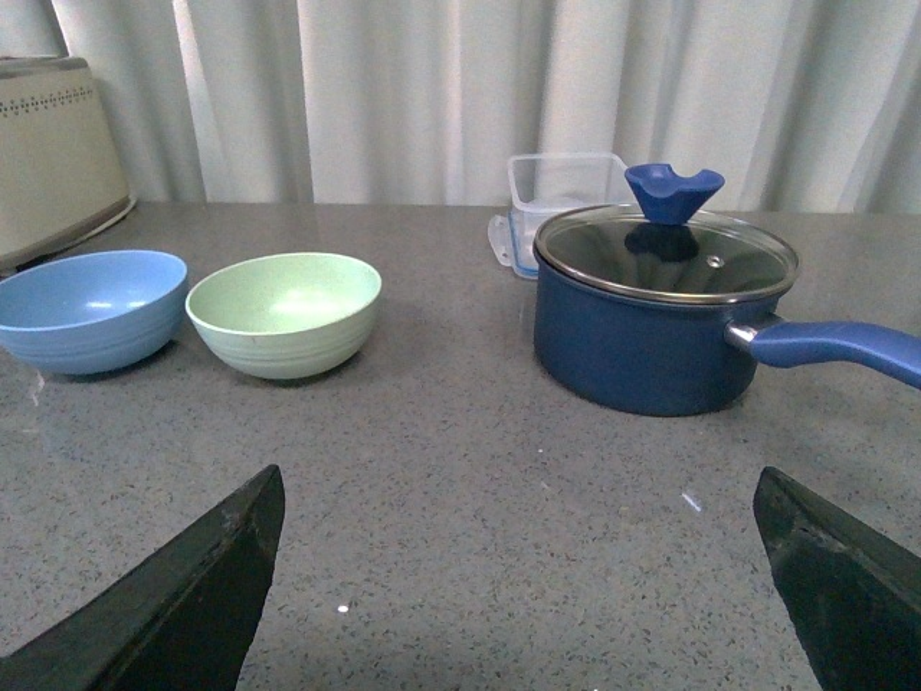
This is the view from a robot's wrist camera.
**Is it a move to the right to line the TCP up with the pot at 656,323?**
Yes.

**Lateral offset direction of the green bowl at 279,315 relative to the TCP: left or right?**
Left.

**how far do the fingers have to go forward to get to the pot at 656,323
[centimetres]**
21.7 cm.

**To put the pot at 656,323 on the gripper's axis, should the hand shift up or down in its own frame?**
Down.

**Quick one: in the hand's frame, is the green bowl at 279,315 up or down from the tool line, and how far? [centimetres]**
13.4 cm down.

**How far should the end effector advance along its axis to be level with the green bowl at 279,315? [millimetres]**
334 mm.

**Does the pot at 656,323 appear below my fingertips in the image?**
No.

